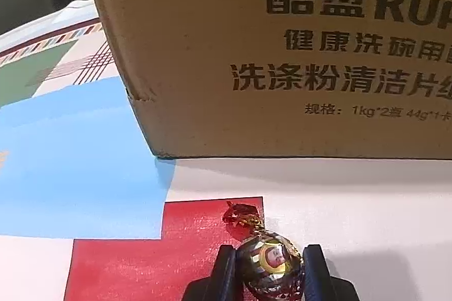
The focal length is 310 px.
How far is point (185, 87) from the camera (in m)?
0.13
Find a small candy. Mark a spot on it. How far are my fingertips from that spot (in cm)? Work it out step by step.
Where the fingertips would meet: at (268, 257), depth ≈ 13.1 cm
Small candy: at (268, 262), depth ≈ 11.0 cm
Ahead = object depth − fingertip depth = 11.0 − 13.1 = -2.1 cm
Right of the fingertips ≈ 0.0 cm
Down from the fingertips ≈ -0.4 cm
Distance = √(ahead² + right² + down²) = √((-2.1)² + 0.0² + (-0.4)²) = 2.1 cm
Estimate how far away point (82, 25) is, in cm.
35.1
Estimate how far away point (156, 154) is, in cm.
16.5
